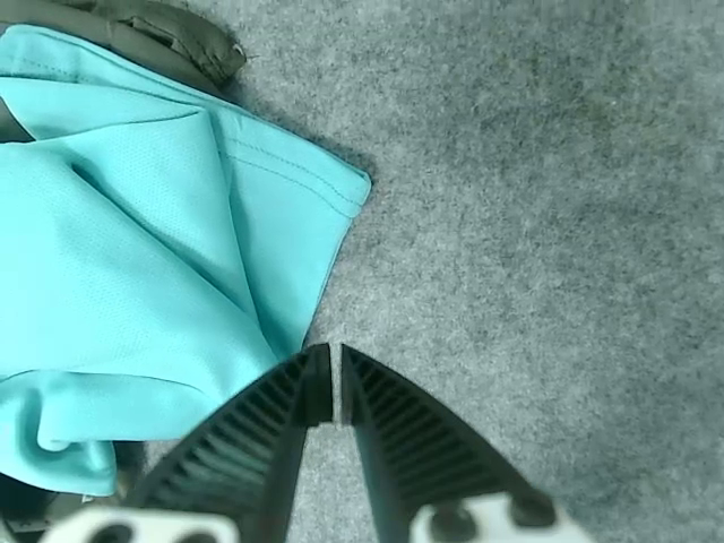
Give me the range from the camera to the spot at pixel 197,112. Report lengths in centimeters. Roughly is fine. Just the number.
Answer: 16
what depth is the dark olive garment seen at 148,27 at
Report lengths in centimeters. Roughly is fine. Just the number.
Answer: 16
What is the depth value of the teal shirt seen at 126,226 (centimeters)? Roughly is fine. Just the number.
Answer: 16
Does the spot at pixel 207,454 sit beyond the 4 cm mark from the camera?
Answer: Yes.
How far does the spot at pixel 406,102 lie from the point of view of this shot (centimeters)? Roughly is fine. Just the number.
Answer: 17
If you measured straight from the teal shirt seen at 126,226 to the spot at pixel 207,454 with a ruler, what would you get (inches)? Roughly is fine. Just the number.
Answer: 4
